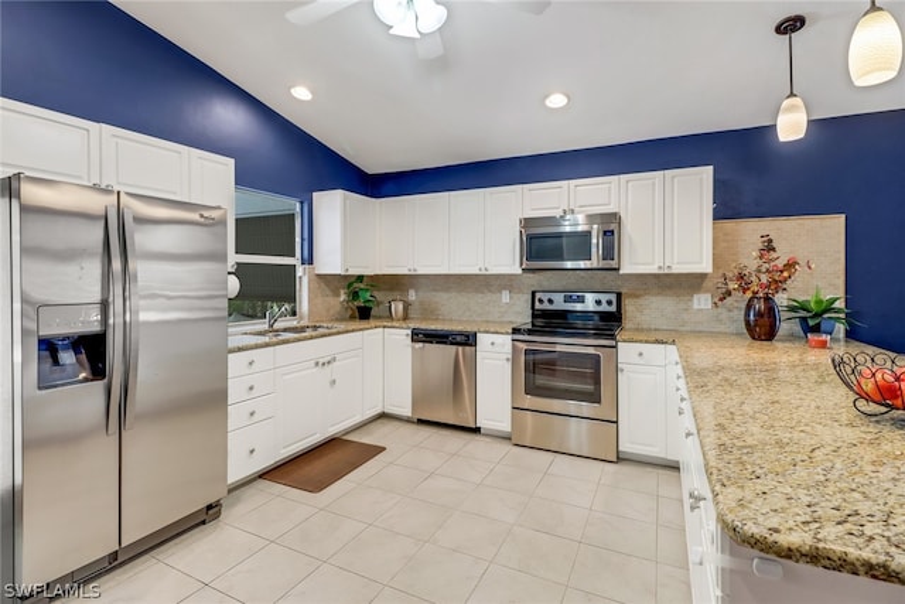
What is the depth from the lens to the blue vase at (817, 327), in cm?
260.4
